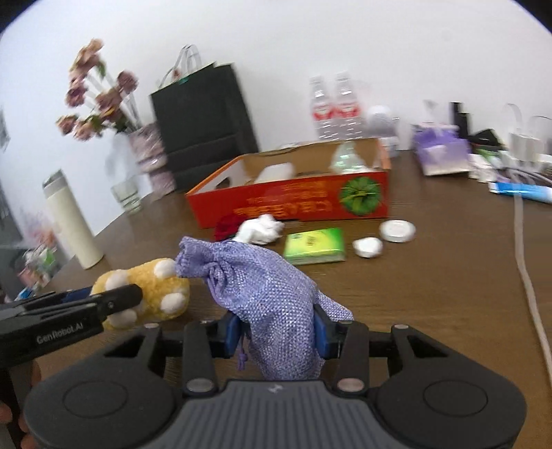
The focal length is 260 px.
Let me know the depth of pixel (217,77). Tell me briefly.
Roughly 49.7 cm.
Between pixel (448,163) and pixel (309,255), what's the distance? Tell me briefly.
Around 33.4 cm.
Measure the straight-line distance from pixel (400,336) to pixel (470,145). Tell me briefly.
Around 63.2 cm, point to point.
